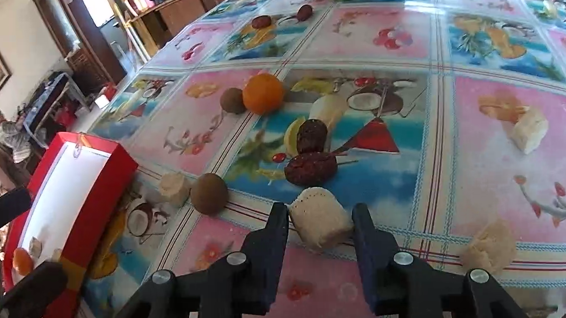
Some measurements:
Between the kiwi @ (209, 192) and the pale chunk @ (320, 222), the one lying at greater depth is the kiwi.
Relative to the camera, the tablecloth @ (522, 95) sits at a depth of 15 cm.
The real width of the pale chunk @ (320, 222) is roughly 2 cm.
